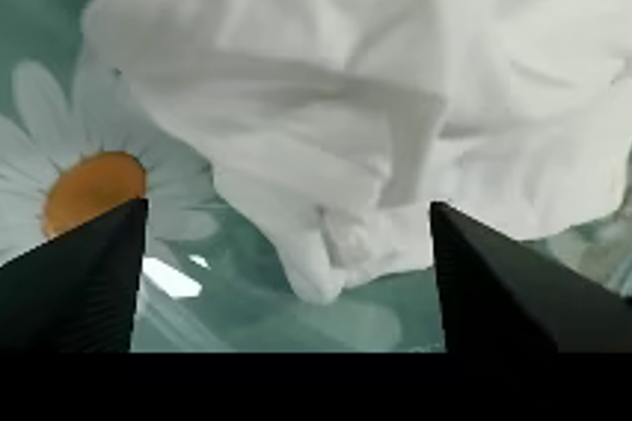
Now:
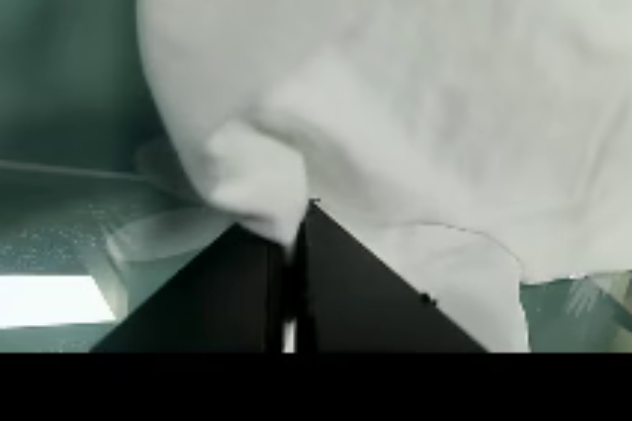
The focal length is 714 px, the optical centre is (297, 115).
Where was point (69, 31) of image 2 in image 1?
out of view
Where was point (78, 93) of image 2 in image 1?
out of view
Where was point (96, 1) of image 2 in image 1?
out of view
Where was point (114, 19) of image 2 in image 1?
out of view
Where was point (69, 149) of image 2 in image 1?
out of view
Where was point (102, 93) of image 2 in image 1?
out of view
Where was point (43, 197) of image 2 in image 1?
out of view
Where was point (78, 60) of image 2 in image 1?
out of view
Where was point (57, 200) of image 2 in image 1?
out of view
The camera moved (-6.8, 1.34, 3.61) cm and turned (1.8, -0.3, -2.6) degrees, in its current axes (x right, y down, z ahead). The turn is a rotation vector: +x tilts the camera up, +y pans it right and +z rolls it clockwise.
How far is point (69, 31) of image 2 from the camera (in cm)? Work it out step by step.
Match in image 1: out of view, so can't triangulate
Estimated depth ≈ 13.5 cm
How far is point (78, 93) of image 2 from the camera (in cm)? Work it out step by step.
Match in image 1: out of view, so can't triangulate
Estimated depth ≈ 14.1 cm
